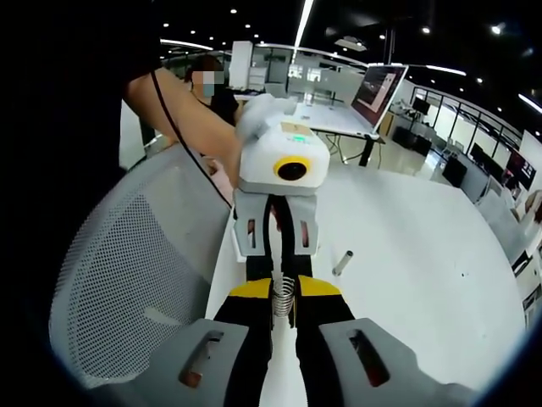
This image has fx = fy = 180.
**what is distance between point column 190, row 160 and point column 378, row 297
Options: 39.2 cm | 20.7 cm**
39.2 cm

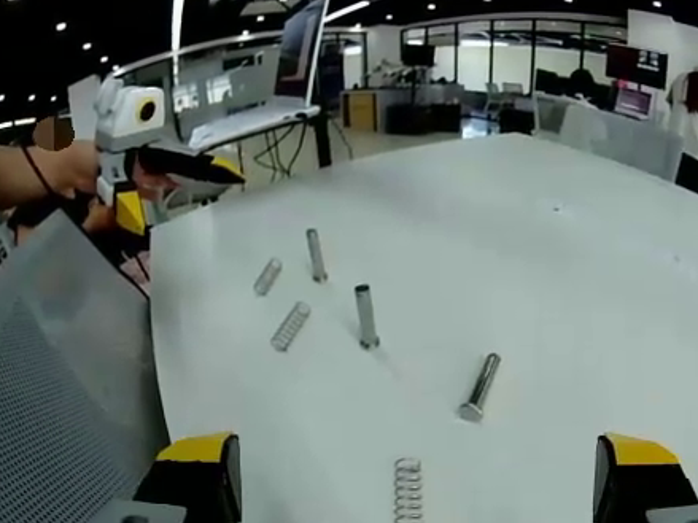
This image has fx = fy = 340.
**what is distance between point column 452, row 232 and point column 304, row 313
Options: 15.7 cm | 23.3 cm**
23.3 cm

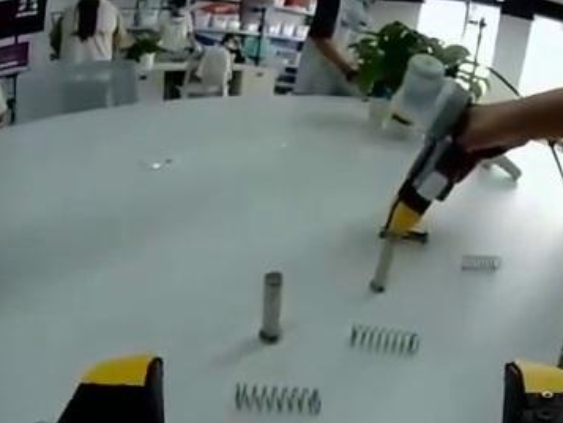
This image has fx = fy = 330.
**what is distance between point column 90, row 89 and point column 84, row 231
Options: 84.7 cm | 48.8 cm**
84.7 cm

